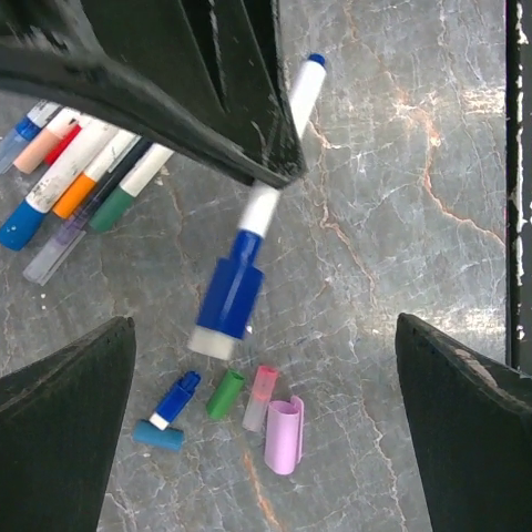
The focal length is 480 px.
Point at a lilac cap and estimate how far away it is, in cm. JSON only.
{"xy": [287, 412], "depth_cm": 29.2}
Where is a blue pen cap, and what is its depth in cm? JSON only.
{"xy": [175, 399], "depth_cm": 29.4}
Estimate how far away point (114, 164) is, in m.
0.287
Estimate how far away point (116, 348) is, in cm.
13.0
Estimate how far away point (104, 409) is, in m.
0.121
